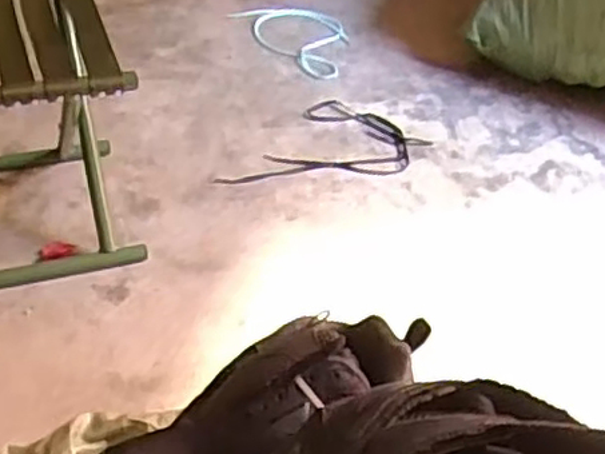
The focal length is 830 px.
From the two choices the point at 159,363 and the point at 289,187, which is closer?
the point at 159,363

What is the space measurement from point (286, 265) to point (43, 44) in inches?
17.00

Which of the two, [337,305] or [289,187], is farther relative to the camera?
[289,187]

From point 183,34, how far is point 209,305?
0.725 metres

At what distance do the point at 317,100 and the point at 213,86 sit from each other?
0.625ft

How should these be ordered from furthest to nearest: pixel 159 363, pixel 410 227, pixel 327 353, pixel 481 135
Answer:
pixel 481 135
pixel 410 227
pixel 159 363
pixel 327 353

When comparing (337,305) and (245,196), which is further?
(245,196)

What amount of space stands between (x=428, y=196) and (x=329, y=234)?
0.632 feet

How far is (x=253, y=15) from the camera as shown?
1691mm

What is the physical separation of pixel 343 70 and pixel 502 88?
0.302m

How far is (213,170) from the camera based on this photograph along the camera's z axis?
51.74 inches

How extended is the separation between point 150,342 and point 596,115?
0.966 metres

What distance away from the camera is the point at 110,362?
3.316 ft

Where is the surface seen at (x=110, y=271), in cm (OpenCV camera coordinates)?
(-26.1, 6.1, 111.8)

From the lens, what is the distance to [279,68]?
1.557 meters

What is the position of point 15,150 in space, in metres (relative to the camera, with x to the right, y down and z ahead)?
(-0.464, -0.124, 1.331)

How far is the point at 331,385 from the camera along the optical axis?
1.783ft

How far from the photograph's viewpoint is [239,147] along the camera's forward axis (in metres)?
1.364

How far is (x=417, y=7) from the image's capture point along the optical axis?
1.771 metres

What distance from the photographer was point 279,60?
157.9 centimetres

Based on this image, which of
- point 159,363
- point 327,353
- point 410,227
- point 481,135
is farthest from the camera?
point 481,135

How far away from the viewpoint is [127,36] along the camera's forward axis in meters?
1.601

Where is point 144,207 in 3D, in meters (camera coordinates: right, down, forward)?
(-0.237, -0.029, 1.239)
